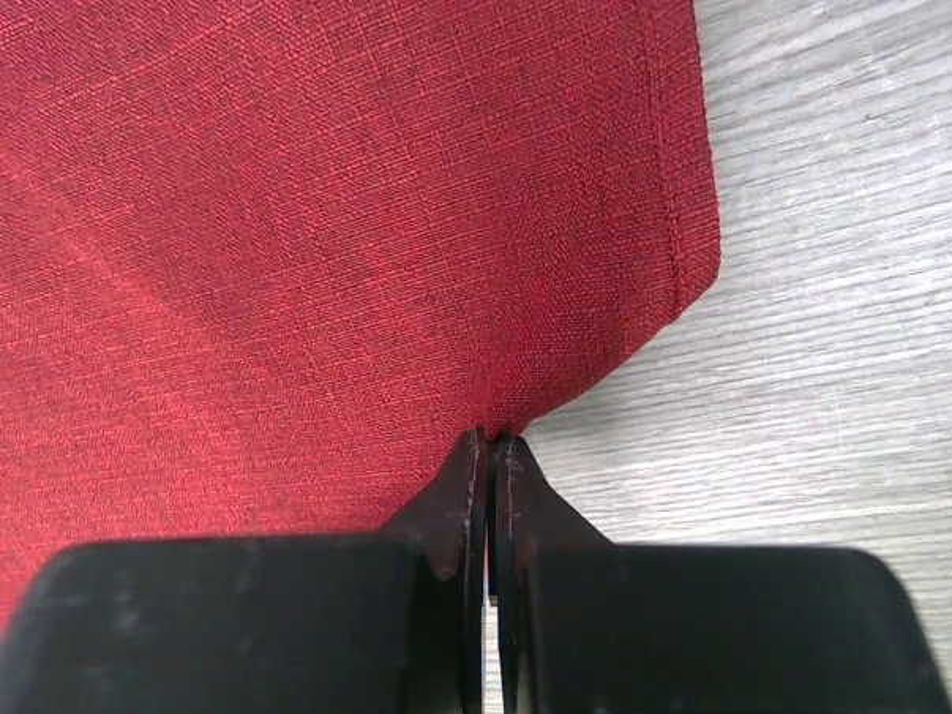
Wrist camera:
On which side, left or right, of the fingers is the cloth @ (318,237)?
left
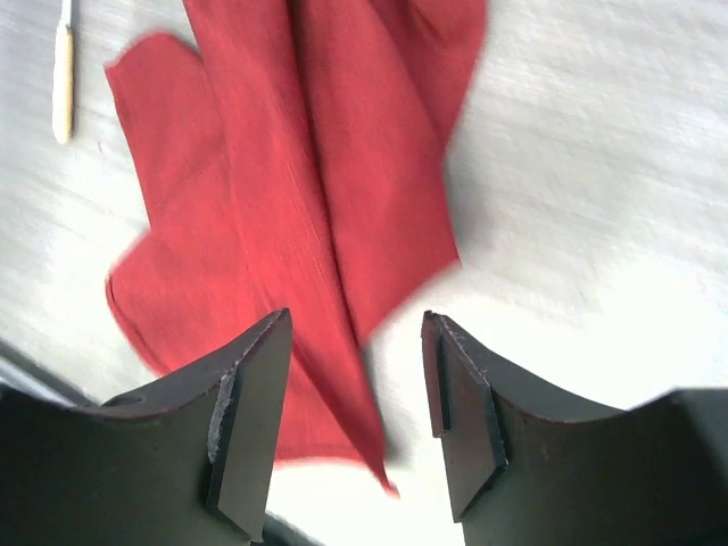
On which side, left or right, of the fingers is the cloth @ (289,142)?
left
